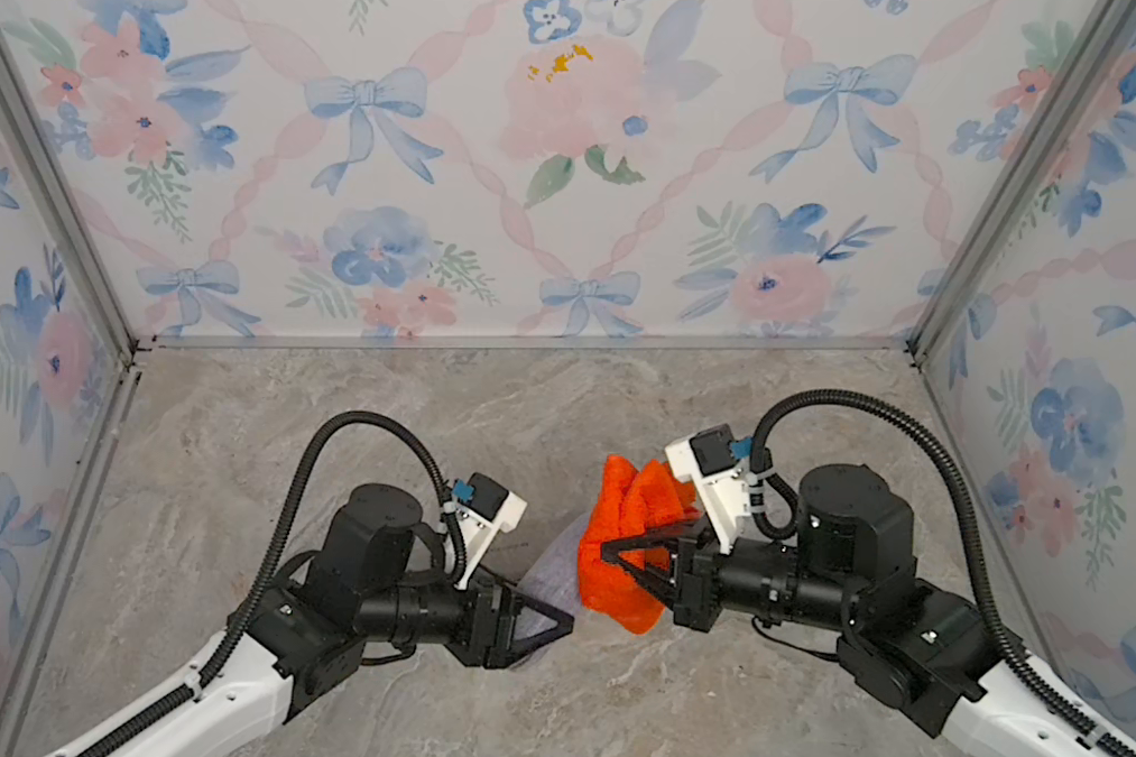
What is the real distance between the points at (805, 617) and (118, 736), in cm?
46.4
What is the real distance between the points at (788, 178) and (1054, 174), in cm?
30.3
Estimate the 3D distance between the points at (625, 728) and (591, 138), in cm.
69.0
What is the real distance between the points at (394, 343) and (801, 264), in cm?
59.3
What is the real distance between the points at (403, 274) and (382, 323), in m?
0.10
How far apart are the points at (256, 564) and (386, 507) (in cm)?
43.6
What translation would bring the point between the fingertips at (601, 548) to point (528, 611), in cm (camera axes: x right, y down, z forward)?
-5.7, 6.5, 5.9
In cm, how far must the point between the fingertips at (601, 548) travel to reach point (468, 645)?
13.8
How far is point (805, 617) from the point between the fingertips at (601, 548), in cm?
16.6
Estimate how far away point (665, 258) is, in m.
1.16
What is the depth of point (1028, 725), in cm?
49.2
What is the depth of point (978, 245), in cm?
110.6
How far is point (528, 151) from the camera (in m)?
1.04
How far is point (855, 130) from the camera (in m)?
1.01
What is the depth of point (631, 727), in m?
0.88
